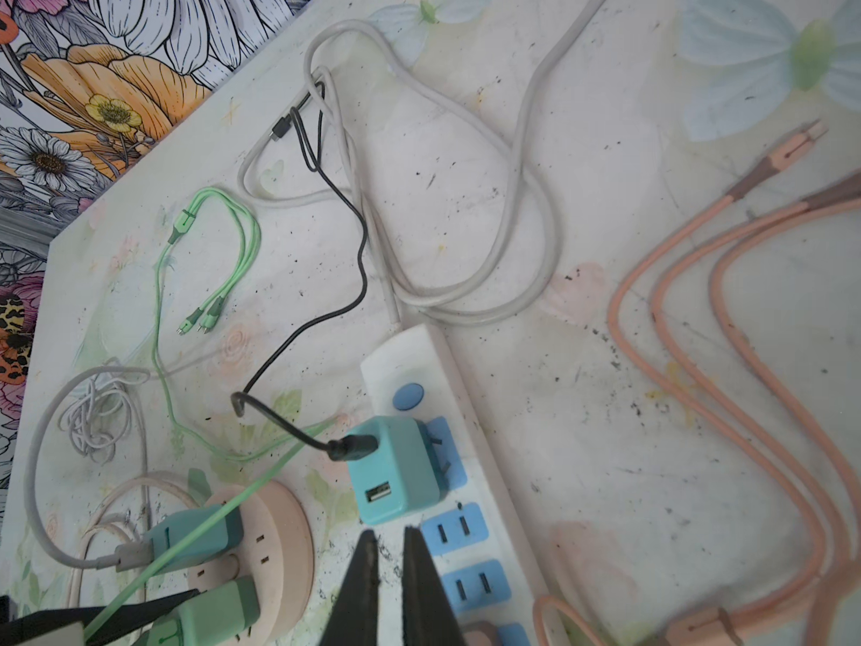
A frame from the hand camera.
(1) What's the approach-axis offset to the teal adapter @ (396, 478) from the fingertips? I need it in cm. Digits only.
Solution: 5.0
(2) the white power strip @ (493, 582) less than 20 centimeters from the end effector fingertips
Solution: yes
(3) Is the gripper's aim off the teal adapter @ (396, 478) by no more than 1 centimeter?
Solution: no
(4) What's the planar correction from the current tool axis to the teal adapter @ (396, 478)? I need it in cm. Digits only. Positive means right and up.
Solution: [0.5, -2.9]
